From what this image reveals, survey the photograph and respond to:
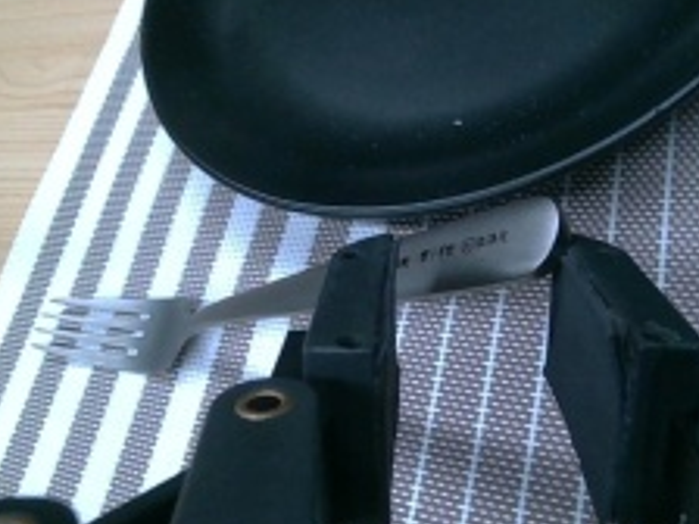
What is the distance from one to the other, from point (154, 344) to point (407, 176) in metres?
0.096

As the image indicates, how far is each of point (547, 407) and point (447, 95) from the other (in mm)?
93

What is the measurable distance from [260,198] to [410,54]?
0.068 m

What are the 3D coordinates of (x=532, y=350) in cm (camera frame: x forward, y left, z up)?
(16.5, -4.6, -2.2)

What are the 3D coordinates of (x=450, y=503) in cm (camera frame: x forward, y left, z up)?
(16.0, -2.4, -5.7)

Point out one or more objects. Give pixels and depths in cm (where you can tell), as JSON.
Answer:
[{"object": "fork", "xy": [469, 247]}, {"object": "plate", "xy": [463, 10], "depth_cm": 20.5}]

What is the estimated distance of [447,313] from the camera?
17.9cm

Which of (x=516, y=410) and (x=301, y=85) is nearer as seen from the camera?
(x=516, y=410)

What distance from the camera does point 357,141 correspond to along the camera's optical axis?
7.83 inches

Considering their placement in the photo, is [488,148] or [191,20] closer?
[488,148]

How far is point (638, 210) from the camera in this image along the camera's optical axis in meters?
0.166

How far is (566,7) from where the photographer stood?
0.619 ft

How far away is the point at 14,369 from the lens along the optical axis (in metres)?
0.241

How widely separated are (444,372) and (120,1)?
226 mm

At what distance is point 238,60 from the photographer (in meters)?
0.232

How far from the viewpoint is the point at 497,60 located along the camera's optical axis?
7.58 inches

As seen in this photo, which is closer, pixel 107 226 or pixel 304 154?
pixel 304 154

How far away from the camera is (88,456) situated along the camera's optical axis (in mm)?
213
